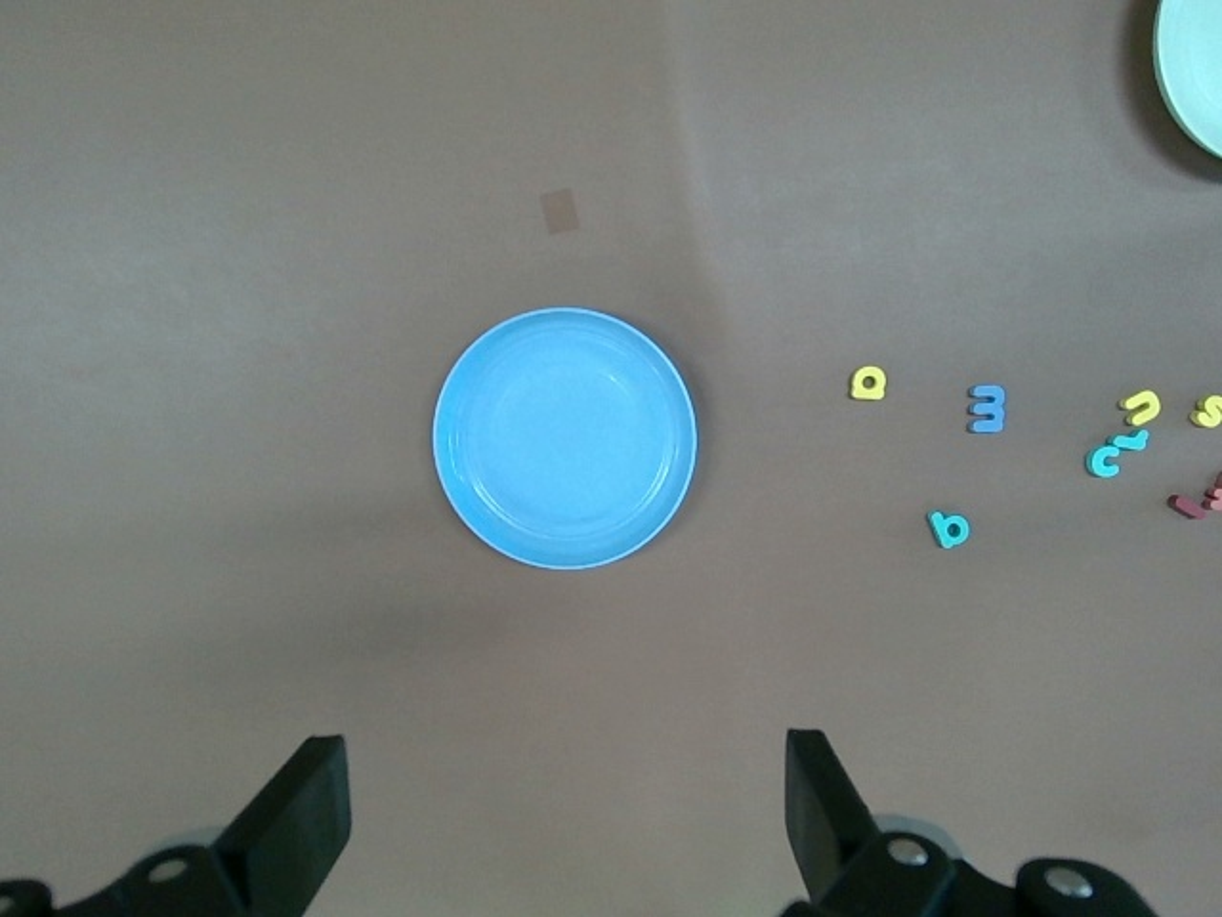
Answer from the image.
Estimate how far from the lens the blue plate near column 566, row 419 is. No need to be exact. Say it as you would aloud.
fifty-seven centimetres
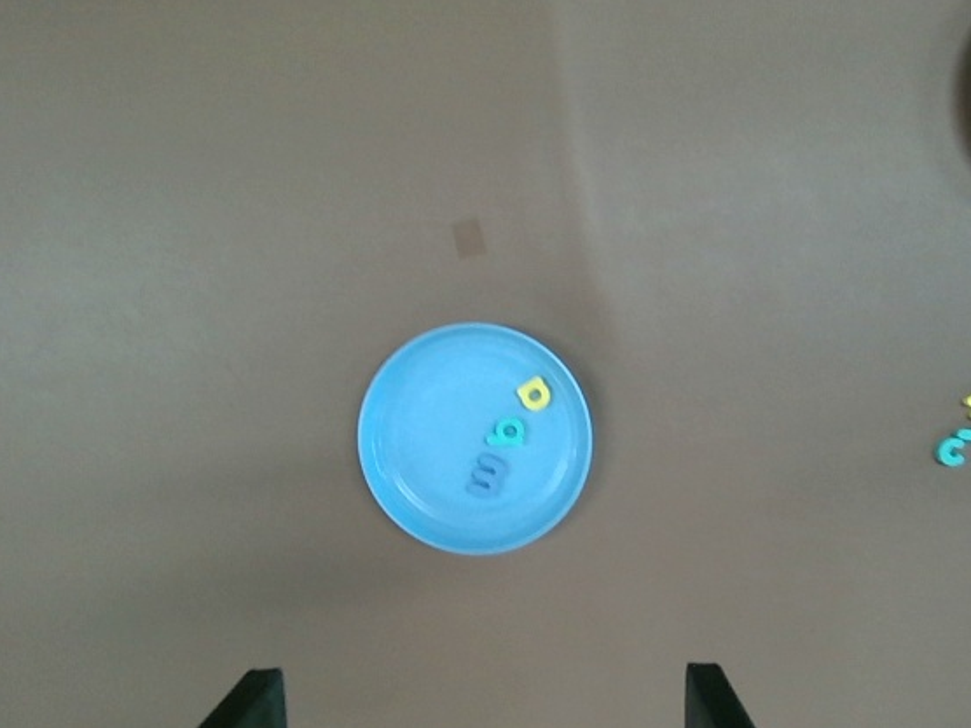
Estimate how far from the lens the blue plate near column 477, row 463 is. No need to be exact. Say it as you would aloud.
sixty centimetres
